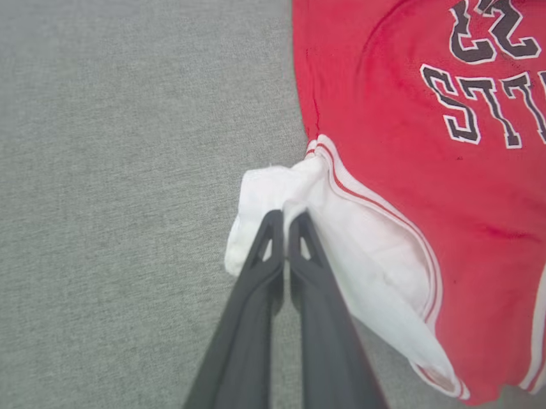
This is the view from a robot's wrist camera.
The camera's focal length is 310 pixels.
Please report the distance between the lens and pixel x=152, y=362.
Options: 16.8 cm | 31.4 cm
16.8 cm
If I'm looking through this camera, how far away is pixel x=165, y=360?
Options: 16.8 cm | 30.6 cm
16.8 cm
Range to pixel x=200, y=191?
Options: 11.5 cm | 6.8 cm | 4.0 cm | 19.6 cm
19.6 cm
